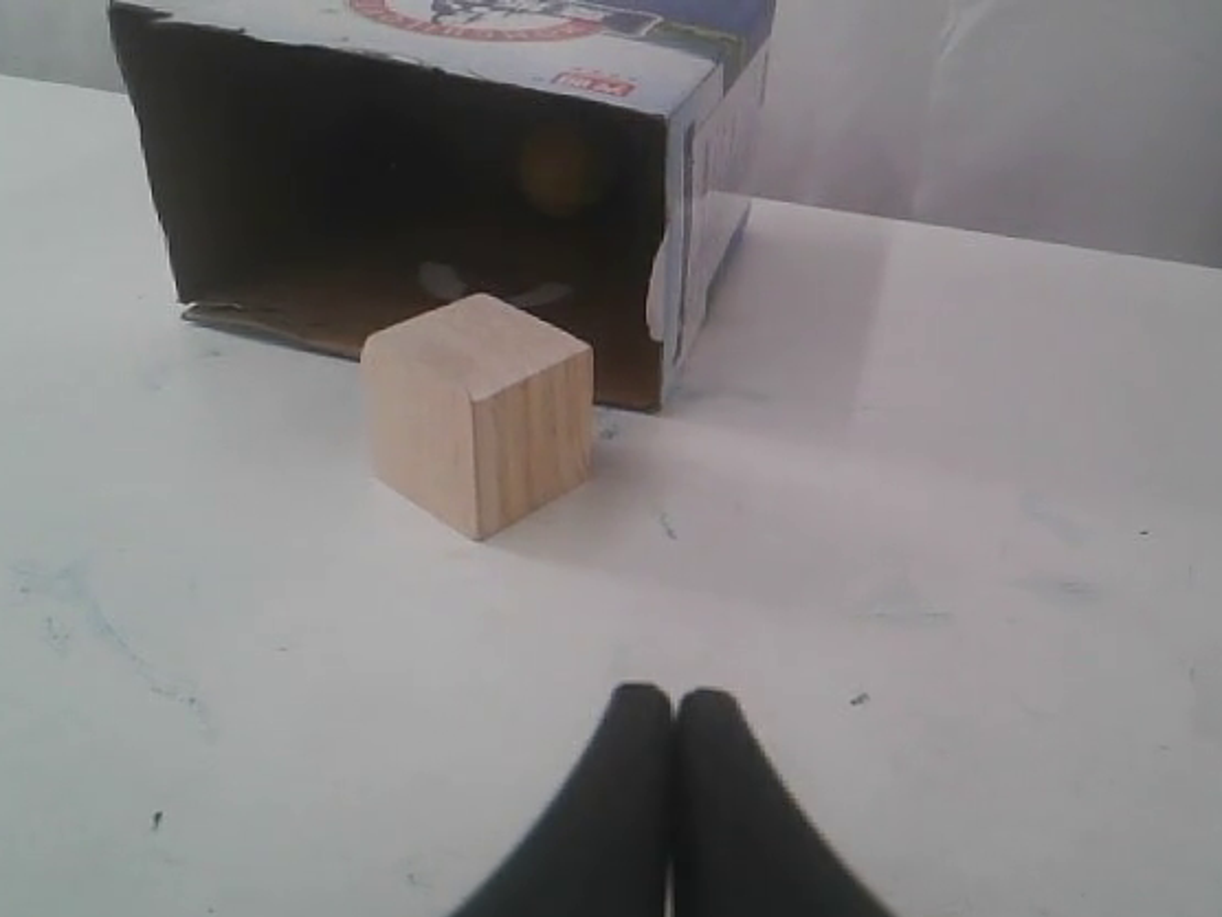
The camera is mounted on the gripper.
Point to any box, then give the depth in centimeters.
(713, 190), 51 cm
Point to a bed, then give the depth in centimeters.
Not in frame
